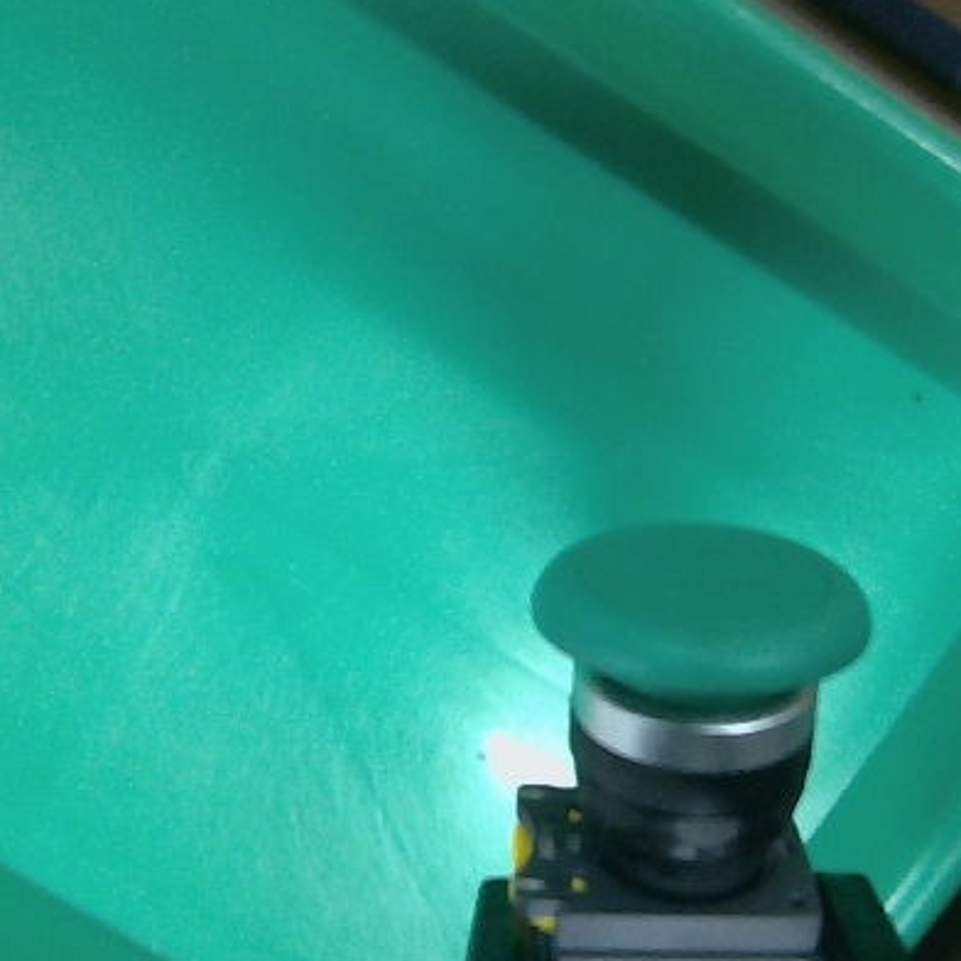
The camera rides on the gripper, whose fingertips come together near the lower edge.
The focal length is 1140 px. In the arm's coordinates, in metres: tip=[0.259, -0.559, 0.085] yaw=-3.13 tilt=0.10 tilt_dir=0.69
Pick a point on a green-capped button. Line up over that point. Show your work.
Green-capped button: at (699, 614)
Going straight down, the gripper lands at: (672, 945)
Error right in the image ≈ 0.005 m
Error up in the image ≈ 0.051 m
Image right, in the arm's axes = (cos(yaw), sin(yaw)) = (cos(-3.13), sin(-3.13)) = (-1.000, -0.012)
Image up, in the arm's axes = (-sin(yaw), cos(yaw)) = (0.012, -1.000)
Move = error right · image right + error up · image up = 0.005 · (-1.000, -0.012) + 0.051 · (0.012, -1.000) = (-0.004, -0.051) m
Target = tip + move = (0.259, -0.559) + (-0.004, -0.051) = (0.255, -0.610) m
Distance to move = √((-0.004)² + (-0.051)²) = 0.051 m
Lined up before the move (within 0.02 m)? 0.051 ≥ 0.02, so no
